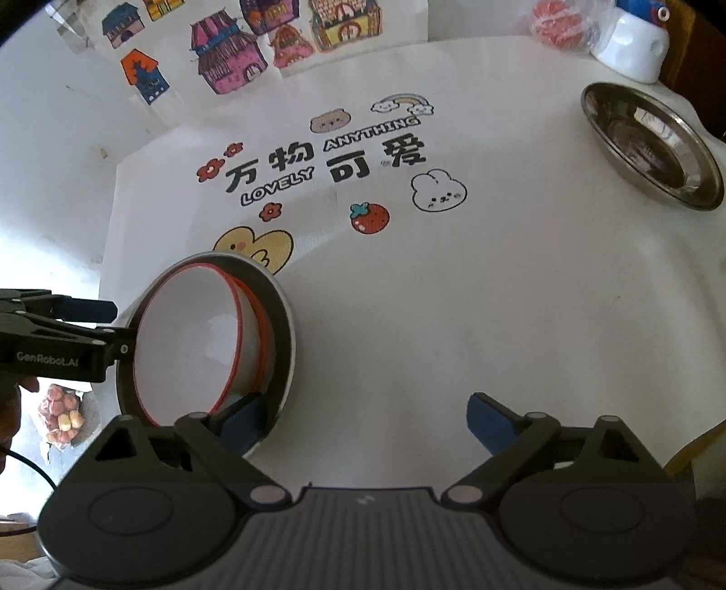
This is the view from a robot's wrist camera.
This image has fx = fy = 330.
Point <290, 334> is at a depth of 154 mm.
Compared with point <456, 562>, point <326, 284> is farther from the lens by 180 mm.
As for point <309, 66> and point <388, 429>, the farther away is point <309, 66>.
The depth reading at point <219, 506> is 49 mm.
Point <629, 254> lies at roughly 186 mm from the camera.
